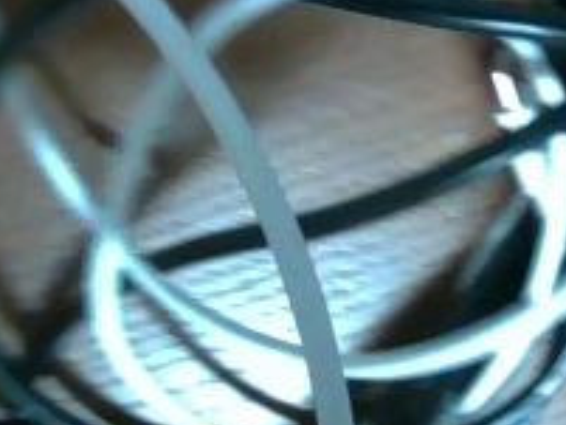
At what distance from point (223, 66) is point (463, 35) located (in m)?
0.041

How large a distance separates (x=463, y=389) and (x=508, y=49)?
0.199ft

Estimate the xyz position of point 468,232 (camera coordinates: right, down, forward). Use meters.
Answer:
(0.034, 0.004, 0.167)

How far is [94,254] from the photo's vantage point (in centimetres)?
15.5

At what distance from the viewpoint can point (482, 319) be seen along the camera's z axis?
16.6 cm

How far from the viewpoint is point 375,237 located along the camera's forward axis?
0.542ft

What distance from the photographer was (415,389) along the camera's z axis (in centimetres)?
16.3

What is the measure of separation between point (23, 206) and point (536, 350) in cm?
9.7

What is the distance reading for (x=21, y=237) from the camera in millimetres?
157

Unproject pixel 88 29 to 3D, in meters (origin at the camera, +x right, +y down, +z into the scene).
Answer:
(-0.030, -0.029, 0.149)

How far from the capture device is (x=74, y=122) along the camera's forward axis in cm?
15.3

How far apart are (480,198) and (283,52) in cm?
4.4

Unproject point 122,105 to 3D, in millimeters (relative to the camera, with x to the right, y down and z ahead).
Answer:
(-26, -17, 153)

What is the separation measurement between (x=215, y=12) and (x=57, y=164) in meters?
0.035

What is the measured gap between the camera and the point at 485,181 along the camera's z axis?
6.44 inches

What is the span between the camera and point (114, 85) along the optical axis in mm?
152

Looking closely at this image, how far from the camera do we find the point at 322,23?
15.3 cm
